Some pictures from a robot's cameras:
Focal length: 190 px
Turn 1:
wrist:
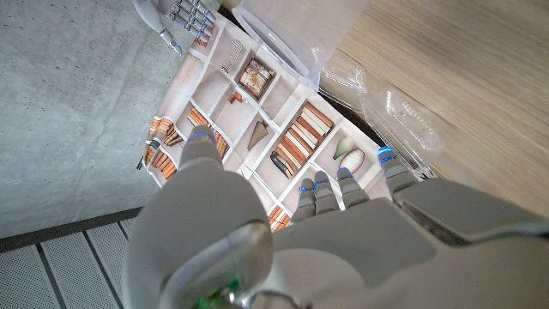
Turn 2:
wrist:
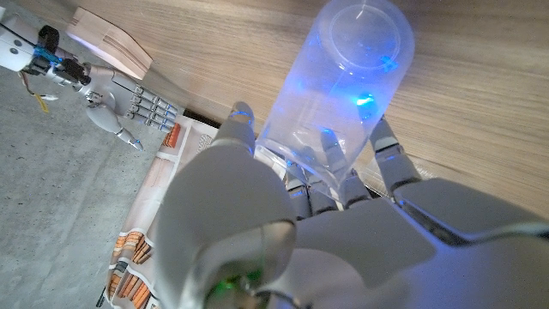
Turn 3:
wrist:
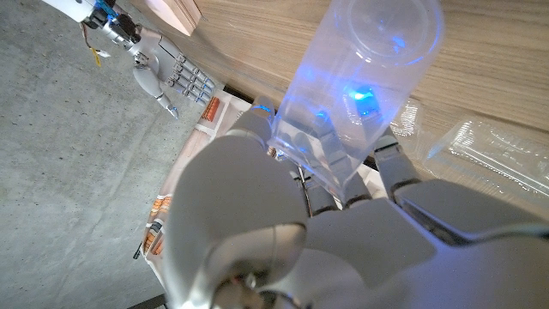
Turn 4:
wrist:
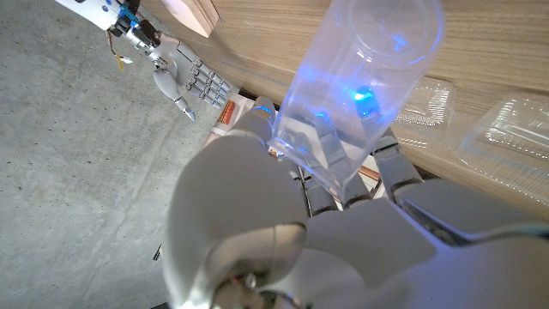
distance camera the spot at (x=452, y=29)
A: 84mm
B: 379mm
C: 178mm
C
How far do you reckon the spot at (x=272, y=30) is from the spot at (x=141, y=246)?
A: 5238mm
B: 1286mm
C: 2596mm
B
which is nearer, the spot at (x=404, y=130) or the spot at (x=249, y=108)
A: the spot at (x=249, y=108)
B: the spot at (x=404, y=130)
B
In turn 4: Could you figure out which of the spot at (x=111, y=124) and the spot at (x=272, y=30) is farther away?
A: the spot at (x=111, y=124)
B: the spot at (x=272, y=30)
A
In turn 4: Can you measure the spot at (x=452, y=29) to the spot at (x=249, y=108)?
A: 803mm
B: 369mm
A
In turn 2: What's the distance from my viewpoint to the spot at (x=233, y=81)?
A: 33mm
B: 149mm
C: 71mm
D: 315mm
D
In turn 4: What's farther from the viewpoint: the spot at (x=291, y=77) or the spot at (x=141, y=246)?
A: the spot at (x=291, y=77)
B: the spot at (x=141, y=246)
B
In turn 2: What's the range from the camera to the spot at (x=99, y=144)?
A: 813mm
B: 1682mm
A
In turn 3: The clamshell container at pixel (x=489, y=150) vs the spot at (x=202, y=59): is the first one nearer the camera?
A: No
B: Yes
B
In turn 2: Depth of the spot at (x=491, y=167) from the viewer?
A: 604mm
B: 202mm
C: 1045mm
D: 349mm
B
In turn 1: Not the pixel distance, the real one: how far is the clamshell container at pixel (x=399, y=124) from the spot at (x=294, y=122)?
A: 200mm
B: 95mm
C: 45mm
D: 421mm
D
